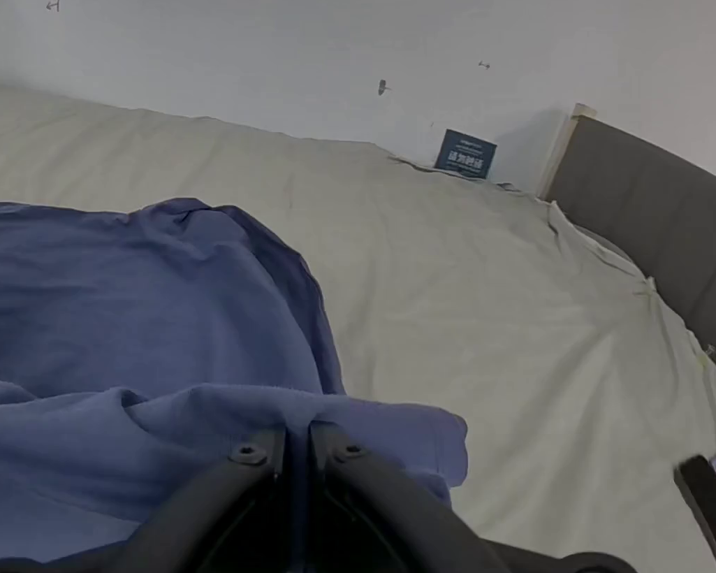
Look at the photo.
How far is the point at (x=126, y=29) from the point at (x=615, y=472), in m? A rough figure will do.
1.30 metres

i need the depth for the point at (x=615, y=472)
In m, please. A rough figure will do.
0.31 metres

I'd like the distance from the camera to the point at (x=70, y=383). In m, please. A rough figure will do.
0.22 metres

The point at (x=29, y=264) is how far from the camera, in m? A rough figure will do.
0.28 metres

is the point at (x=270, y=196) closer than 0.8 metres to the camera
Yes or no?
yes

For this image, is the camera closer to the point at (x=165, y=228) or not, when compared with the point at (x=126, y=29)? Yes or no?
yes

How much distance separates the camera from the point at (x=172, y=250), in m? A rough figure will do.
0.35 metres

